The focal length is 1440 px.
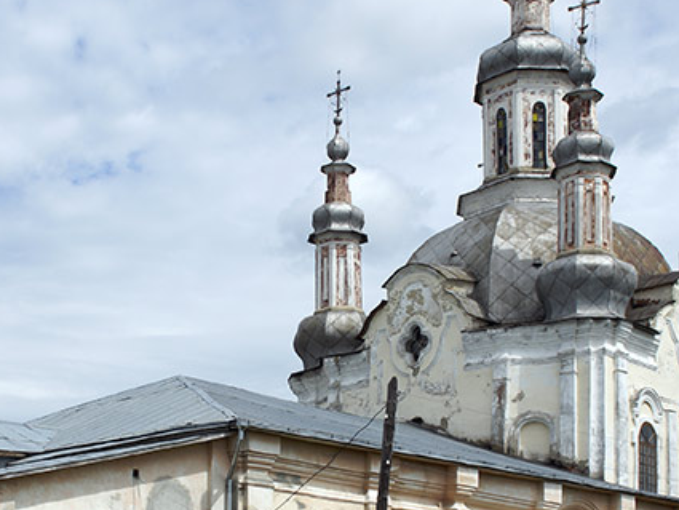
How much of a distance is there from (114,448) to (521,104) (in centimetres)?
1719

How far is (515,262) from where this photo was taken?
94.5ft

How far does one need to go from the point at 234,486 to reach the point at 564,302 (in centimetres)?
1124

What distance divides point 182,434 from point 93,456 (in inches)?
51.7

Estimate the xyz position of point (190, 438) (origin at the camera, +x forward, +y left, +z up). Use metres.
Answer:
(17.02, 1.76, -2.18)

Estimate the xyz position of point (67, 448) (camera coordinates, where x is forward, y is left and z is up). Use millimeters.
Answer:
(18012, 3412, -2428)

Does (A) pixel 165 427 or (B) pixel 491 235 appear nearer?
(A) pixel 165 427

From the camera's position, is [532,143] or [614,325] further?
[532,143]

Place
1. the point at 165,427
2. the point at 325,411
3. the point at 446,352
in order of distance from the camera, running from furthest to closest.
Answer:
the point at 446,352, the point at 325,411, the point at 165,427

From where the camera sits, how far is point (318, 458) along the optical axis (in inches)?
736

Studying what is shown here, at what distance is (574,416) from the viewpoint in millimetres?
26625

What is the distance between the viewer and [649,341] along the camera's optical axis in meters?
28.0

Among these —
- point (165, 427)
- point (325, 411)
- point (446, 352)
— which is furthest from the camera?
point (446, 352)

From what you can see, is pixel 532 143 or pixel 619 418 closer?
pixel 619 418

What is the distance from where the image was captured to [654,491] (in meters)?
27.9

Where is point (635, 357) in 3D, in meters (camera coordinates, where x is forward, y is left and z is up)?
(27.56, -5.65, -1.96)

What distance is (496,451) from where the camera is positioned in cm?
2711

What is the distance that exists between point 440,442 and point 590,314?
175 inches

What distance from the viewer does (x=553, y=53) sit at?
32000 mm

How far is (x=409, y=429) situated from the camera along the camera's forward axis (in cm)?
2533

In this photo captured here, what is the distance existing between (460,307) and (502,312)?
844 millimetres

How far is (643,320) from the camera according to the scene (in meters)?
28.4

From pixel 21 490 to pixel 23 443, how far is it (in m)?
4.96
